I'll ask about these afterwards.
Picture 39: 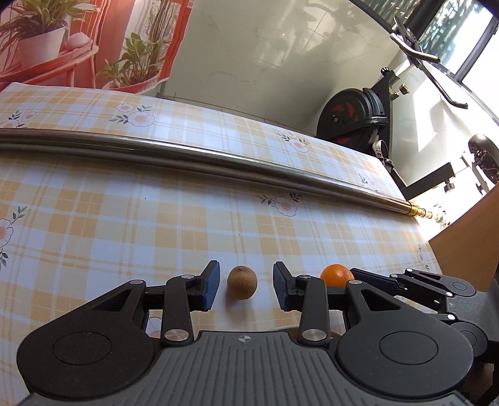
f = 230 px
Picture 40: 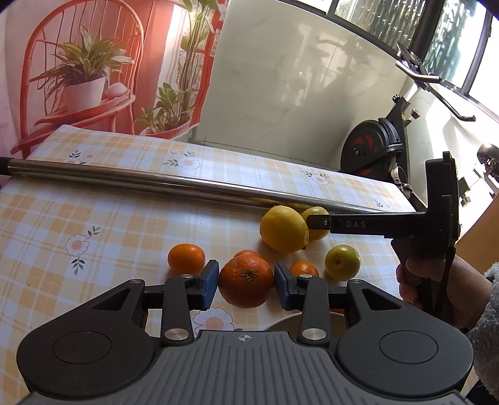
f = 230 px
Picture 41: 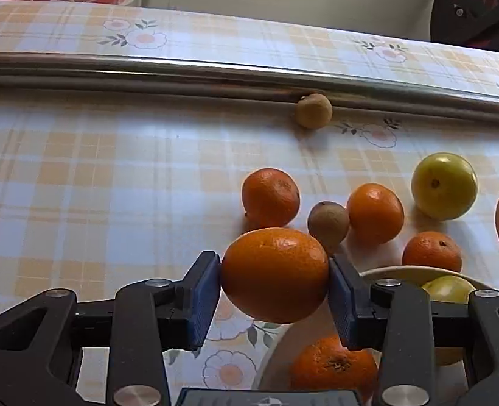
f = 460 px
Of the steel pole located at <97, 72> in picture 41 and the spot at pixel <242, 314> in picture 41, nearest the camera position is the spot at pixel <242, 314> in picture 41.
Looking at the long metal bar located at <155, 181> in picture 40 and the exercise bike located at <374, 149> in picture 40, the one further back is the exercise bike.
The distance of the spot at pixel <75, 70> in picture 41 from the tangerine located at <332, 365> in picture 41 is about 263mm.
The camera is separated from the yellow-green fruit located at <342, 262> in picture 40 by 264mm.
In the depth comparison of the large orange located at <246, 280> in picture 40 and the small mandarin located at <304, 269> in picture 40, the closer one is the large orange.
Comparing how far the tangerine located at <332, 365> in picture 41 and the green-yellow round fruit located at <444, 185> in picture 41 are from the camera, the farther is the green-yellow round fruit.
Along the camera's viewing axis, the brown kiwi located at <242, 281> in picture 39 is 181mm out.
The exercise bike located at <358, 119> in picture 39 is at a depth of 1049mm.
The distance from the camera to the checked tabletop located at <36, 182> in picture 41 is 261mm.
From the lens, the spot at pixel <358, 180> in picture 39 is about 419mm away.
